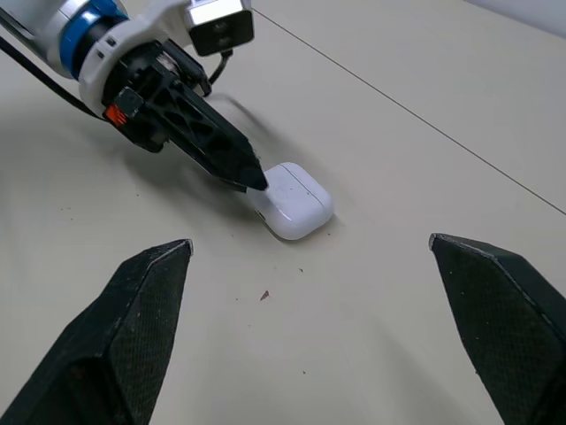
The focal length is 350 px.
the case at pixel <294, 202> distance from the spot at <363, 193>: 6 cm
the spot at <380, 113> distance to camera: 34 cm
camera depth of the case at pixel <294, 202>: 22 cm
the spot at <403, 393> distance from lens: 16 cm
range the spot at <242, 335> to the spot at <126, 95>: 14 cm
measured depth of the spot at <126, 95>: 19 cm
the spot at <210, 127> depth value: 19 cm
more remote of the spot at <242, 335> and the spot at <436, 259>: the spot at <242, 335>
